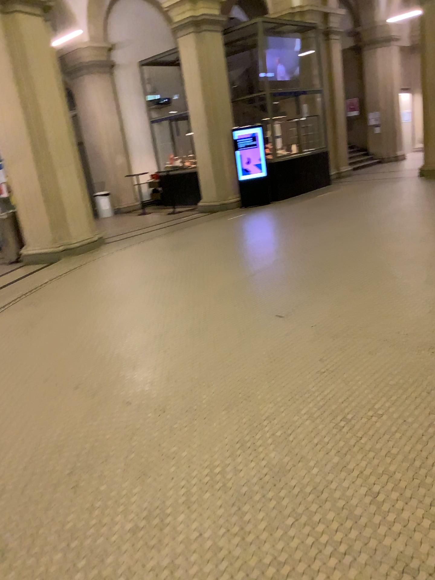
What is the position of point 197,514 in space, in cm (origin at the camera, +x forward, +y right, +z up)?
(204, -8, -98)

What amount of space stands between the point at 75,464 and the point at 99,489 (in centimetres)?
30

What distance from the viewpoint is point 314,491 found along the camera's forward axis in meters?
2.06

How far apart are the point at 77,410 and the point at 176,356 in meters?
0.87

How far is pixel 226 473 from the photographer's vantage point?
7.45ft

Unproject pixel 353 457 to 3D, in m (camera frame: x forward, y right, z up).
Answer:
(2.23, 0.64, -0.81)

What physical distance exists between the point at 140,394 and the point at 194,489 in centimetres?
108

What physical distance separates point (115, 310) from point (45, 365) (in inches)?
46.1

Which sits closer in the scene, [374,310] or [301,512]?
[301,512]

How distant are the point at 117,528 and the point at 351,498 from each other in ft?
3.24

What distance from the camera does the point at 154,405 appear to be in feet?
9.88

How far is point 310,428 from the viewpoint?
99.1 inches

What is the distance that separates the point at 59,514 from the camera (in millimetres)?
2184

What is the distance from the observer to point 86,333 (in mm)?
4461

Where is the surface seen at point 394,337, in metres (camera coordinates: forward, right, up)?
(3.39, 1.25, -0.38)

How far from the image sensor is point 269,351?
3.51 m

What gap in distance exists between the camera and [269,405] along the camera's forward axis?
9.18 feet

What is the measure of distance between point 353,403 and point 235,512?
99 centimetres

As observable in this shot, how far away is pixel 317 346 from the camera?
11.3 ft
